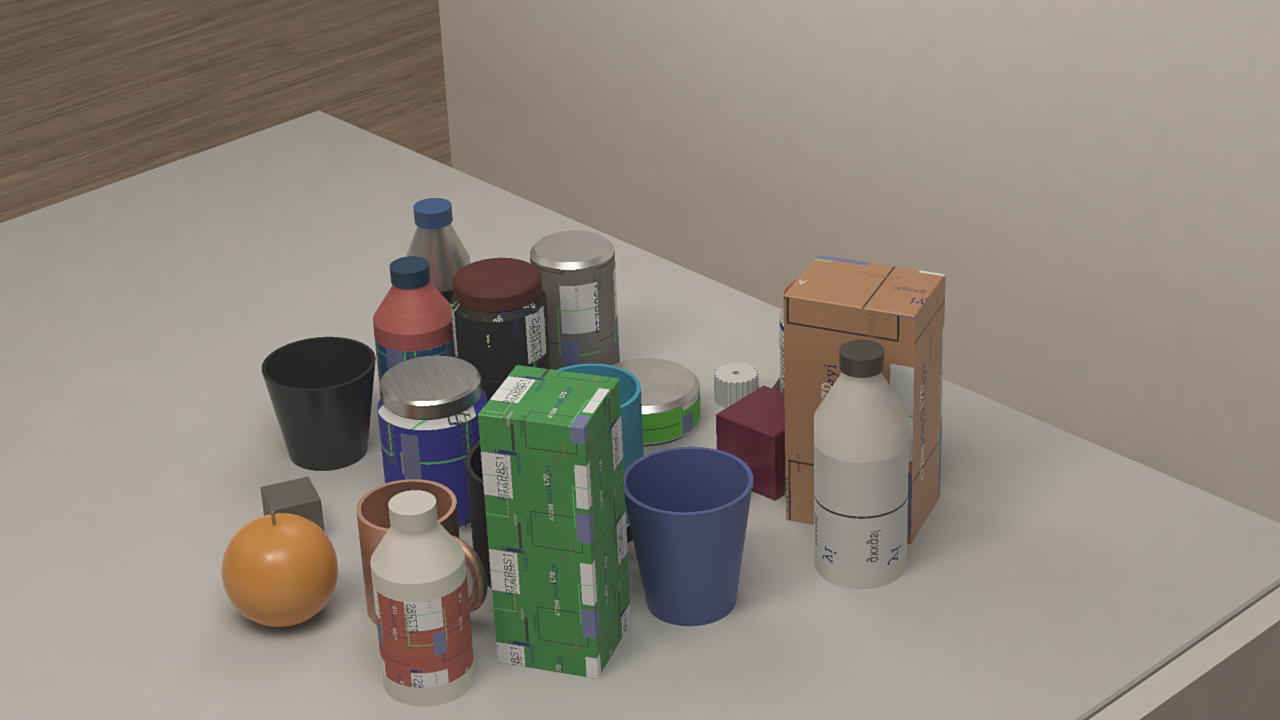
[INFO] measured distance the bottle at pixel x=861, y=474 to the cup at pixel x=689, y=544: 0.13m.
[INFO] measured depth of the can at pixel x=579, y=297: 1.88m.
[INFO] distance from the can at pixel x=579, y=297 to the jar at pixel x=431, y=423: 0.21m.
[INFO] camera depth of the bottle at pixel x=861, y=474: 1.63m.
